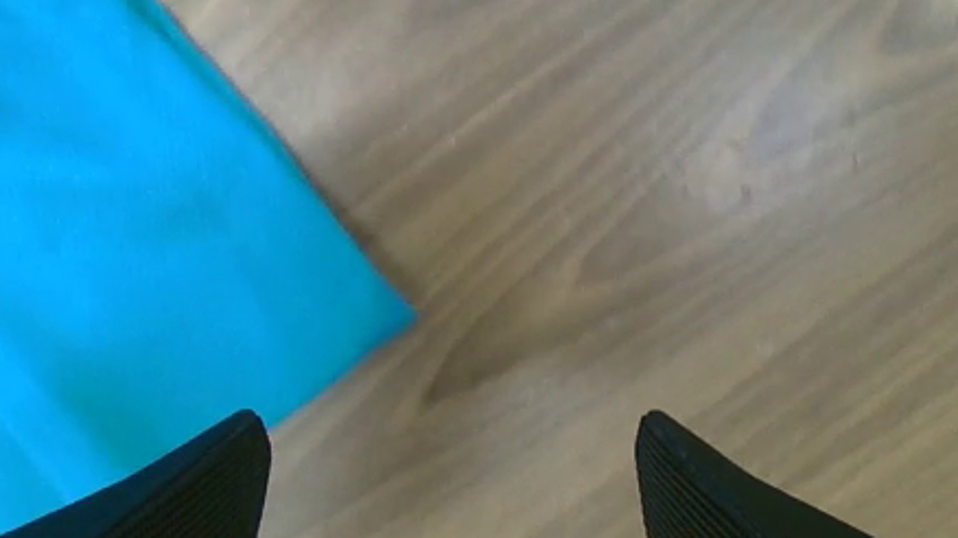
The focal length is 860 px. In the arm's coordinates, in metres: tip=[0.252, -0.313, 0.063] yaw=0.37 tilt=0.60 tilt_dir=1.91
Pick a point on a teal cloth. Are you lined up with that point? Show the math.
Teal cloth: pixel (55, 256)
Going straight down, the gripper lands at: (450, 345)
Gap right in the picture ≈ -0.084 m
Gap up in the picture ≈ 0.023 m
Picture right, in the arm's axes = (cos(yaw), sin(yaw)) = (cos(0.37), sin(0.37)) = (0.932, 0.362)
Picture up, in the arm's axes = (-sin(yaw), cos(yaw)) = (-0.362, 0.932)
Move = gap right * picture right + gap up * picture up = -0.084 * (0.932, 0.362) + 0.023 * (-0.362, 0.932) = (-0.087, -0.009) m
New position = tip + move = (0.252, -0.313) + (-0.087, -0.009) = (0.165, -0.322) m
Distance to move = sqrt((-0.087)^2 + (-0.009)^2) = 0.087 m
Lined up (within 0.02 m)? 0.087 >= 0.02, so no
